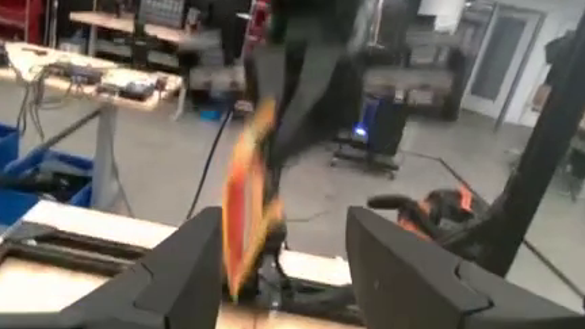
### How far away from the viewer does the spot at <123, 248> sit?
70.2 cm

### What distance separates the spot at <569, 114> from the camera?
60.4 cm

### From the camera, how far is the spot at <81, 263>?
64.8 cm

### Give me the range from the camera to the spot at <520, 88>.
515.5 cm

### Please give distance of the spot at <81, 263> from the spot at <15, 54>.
179.0 cm

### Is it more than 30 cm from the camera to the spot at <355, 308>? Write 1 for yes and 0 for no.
1

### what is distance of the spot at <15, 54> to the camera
196.1 cm

